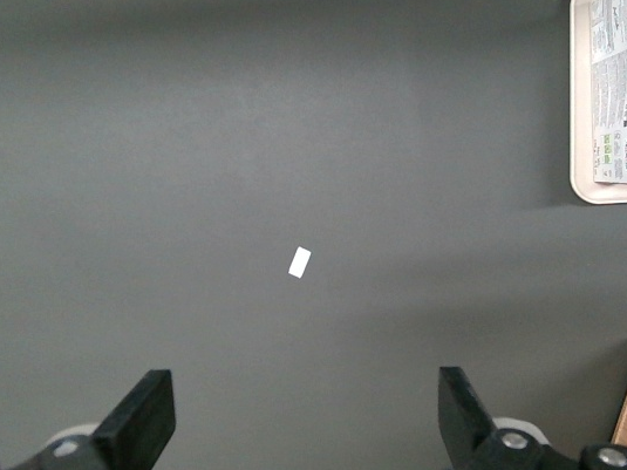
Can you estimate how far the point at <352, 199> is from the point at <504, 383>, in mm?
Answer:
312 millimetres
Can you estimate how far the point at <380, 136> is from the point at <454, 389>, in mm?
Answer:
457 millimetres
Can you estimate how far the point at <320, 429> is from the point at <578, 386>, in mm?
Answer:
343 millimetres
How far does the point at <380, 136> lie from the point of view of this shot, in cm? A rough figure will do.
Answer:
55 centimetres
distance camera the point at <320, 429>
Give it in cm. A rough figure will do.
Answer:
62 centimetres
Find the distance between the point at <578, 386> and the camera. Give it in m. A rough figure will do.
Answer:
0.57 metres
